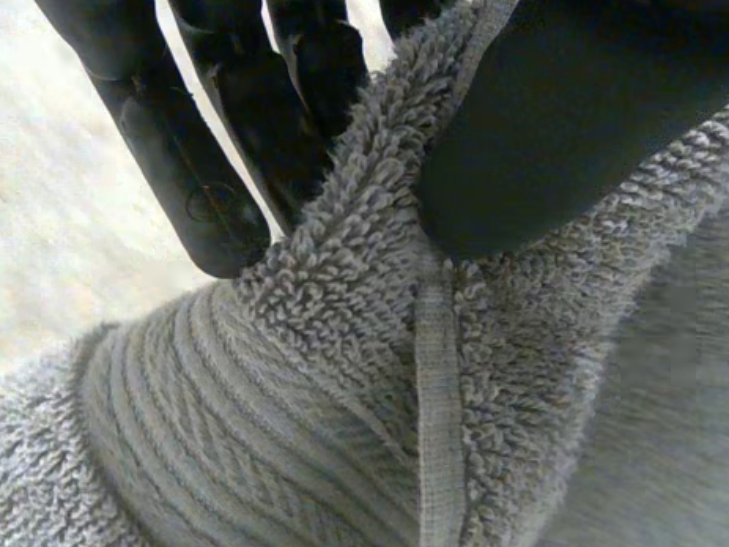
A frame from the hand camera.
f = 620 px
> Can you tell if the spot at pixel (98, 142) is more than 870 millimeters away from the camera? (yes/no)
No
> What's the distance from my viewpoint to the spot at pixel (92, 141)? Use a full sentence.
The spot at pixel (92, 141) lies at roughly 638 millimeters from the camera.
> Give me the direct distance from the spot at pixel (161, 240) to the spot at pixel (98, 142). Use a full sentence.
The spot at pixel (161, 240) and the spot at pixel (98, 142) sit about 116 millimeters from each other.
> Could you estimate how far the spot at pixel (99, 223) is from the camera? Use a full sentence.
From the lens, the spot at pixel (99, 223) is about 641 millimeters away.
